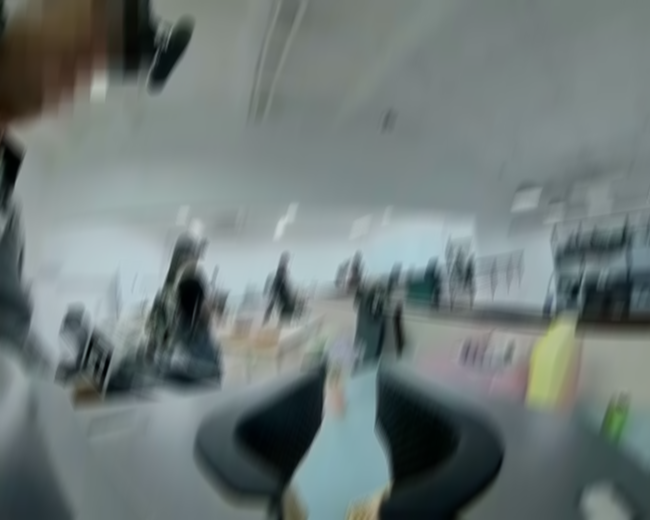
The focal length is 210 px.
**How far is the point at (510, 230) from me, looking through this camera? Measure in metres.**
The point at (510, 230) sits about 4.83 m away.

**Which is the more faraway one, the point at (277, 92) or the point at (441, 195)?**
the point at (441, 195)

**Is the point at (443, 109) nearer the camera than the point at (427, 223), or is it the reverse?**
The point at (443, 109) is the nearer one.

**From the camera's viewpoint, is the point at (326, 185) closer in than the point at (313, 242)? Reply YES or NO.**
YES

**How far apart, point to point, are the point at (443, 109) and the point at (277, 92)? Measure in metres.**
Looks like 2.21 m.

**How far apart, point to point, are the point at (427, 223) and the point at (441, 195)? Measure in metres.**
Best guess: 1.61 m.

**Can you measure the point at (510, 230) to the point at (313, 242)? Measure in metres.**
Just about 5.84 m.

